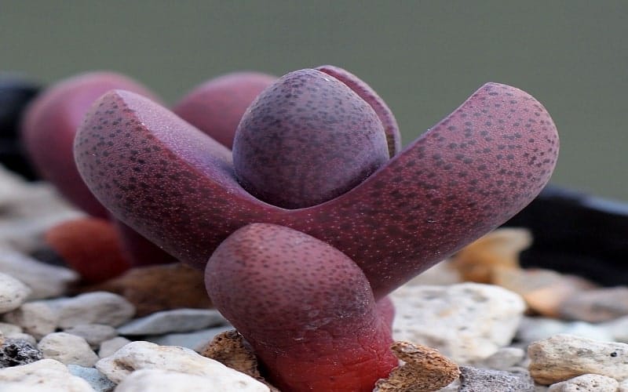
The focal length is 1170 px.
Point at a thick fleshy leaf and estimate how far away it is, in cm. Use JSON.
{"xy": [354, 220], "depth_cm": 10.6}
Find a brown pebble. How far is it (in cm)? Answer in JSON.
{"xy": [160, 288], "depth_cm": 13.2}
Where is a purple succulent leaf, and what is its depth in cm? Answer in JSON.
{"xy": [307, 141], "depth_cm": 10.7}
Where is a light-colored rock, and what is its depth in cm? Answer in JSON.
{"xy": [457, 319], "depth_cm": 12.6}
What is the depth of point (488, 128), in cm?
10.5
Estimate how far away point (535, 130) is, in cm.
10.7
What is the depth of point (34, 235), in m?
0.167
